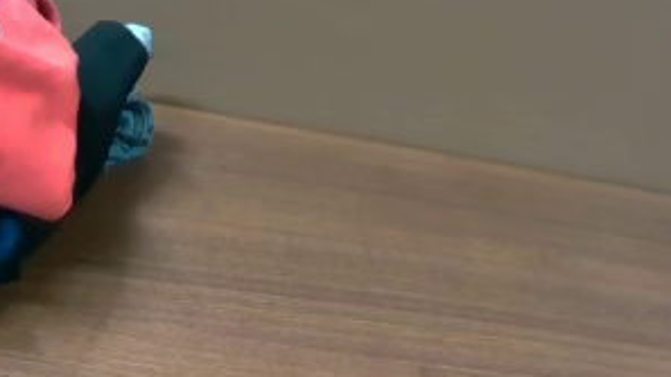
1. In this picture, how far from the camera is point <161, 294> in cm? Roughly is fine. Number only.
39
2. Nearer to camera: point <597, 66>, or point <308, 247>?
point <308, 247>
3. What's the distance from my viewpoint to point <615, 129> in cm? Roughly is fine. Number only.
62
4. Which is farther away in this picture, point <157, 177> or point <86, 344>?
point <157, 177>
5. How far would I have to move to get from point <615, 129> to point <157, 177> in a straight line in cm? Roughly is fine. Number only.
38
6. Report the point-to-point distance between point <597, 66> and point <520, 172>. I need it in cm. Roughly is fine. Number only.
10
